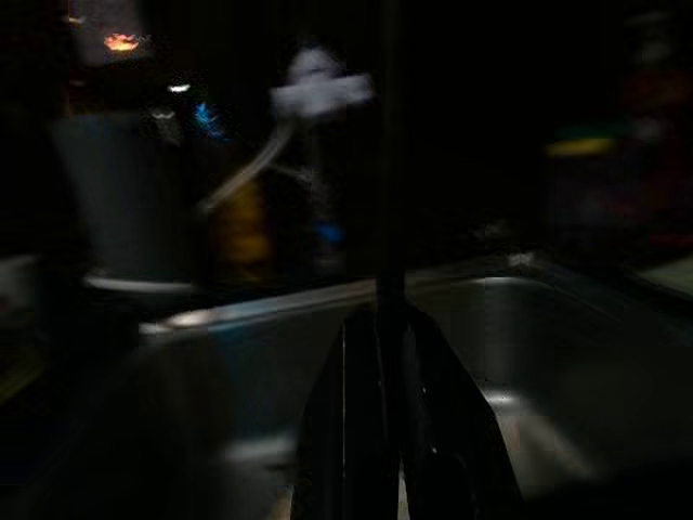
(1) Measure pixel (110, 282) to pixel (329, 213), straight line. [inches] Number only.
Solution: 11.1
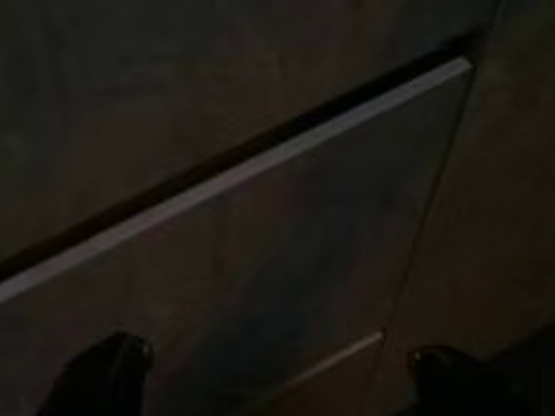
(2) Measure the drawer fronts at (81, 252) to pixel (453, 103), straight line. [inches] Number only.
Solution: 6.2
